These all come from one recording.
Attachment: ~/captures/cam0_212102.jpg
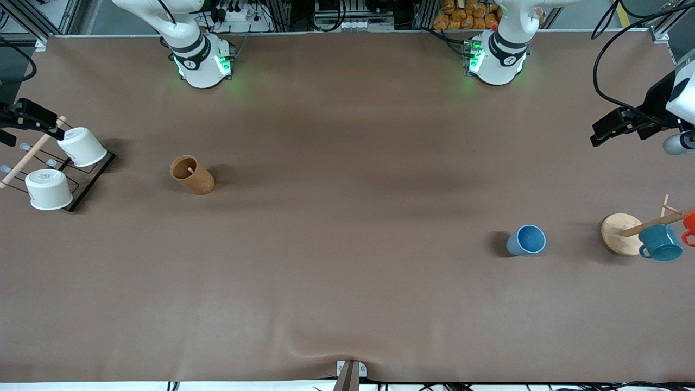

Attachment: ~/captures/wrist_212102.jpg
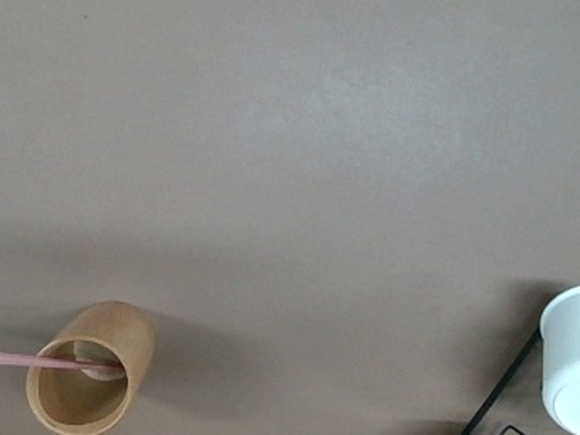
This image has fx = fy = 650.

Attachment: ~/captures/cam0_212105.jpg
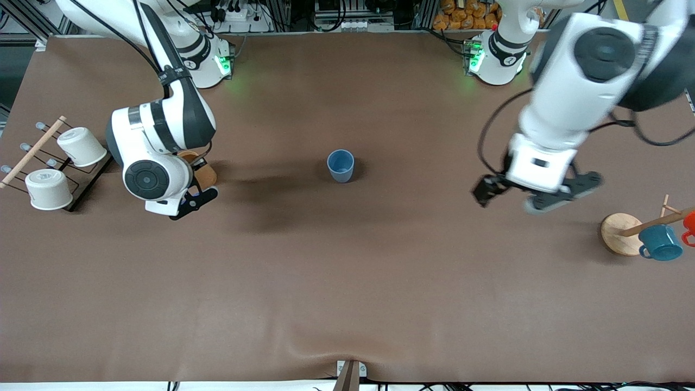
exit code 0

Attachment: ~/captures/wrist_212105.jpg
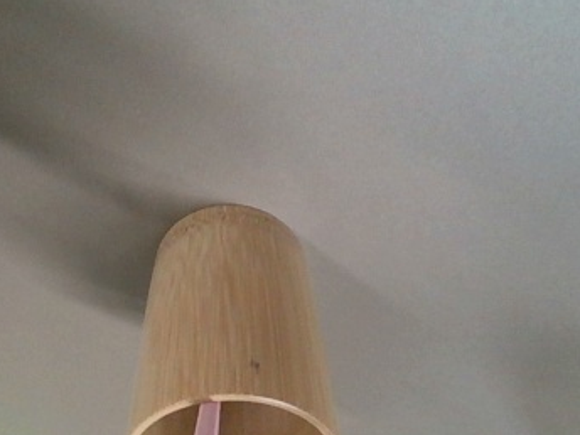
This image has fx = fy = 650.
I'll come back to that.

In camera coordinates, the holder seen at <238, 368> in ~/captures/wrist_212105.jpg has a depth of 221 millimeters.
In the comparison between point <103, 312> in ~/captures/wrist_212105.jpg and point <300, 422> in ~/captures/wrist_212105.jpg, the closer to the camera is point <300, 422> in ~/captures/wrist_212105.jpg.
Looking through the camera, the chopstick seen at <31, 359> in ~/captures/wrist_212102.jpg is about 457 millimeters away.
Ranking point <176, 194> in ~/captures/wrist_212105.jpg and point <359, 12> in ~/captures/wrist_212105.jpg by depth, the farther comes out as point <176, 194> in ~/captures/wrist_212105.jpg.
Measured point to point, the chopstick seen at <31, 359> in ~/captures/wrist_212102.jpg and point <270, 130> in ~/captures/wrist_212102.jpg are 276 millimeters apart.
